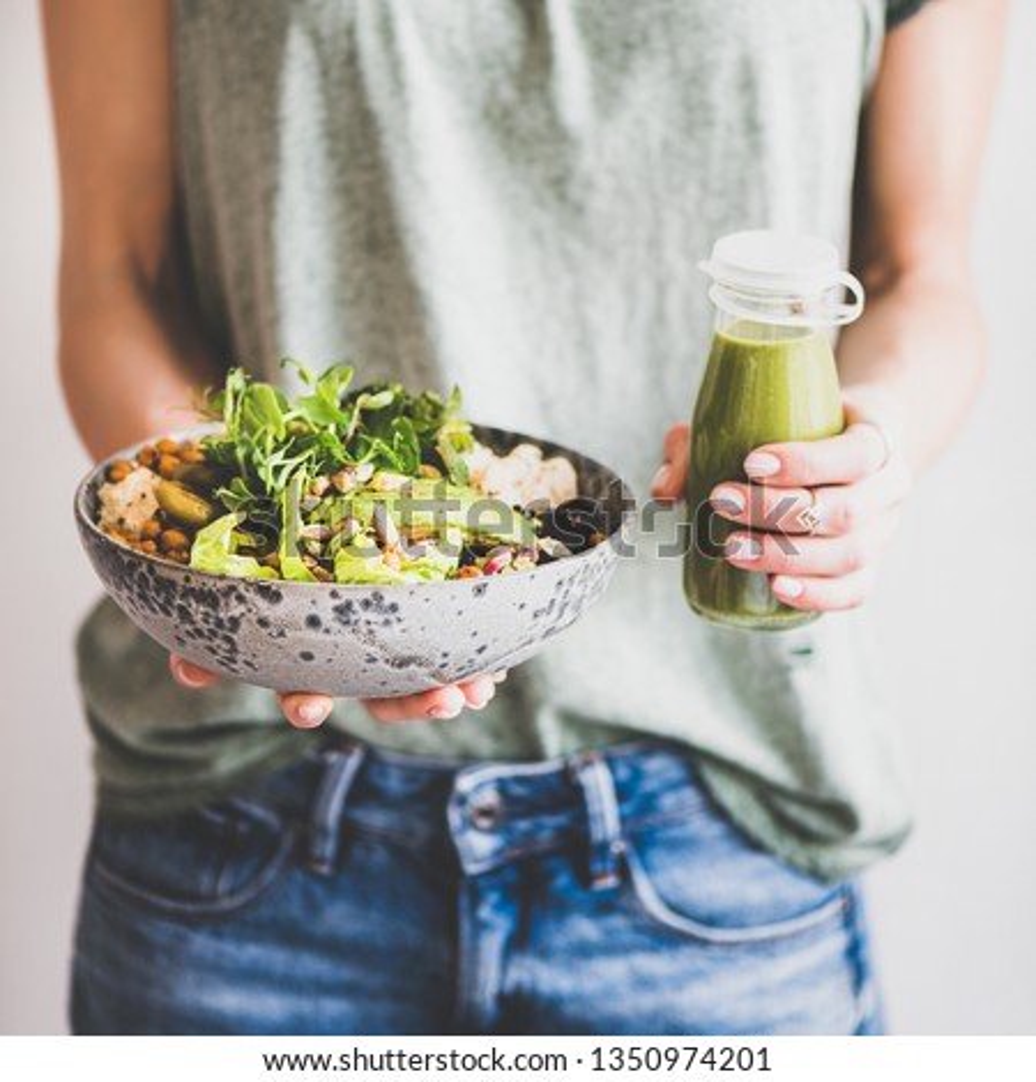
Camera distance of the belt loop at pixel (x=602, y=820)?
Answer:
about 90.4 cm
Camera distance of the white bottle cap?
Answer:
about 77.4 cm
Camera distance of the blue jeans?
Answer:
about 90.5 cm
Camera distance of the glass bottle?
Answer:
about 80.9 cm
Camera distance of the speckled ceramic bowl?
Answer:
about 71.8 cm
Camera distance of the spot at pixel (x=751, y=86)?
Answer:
about 87.8 cm
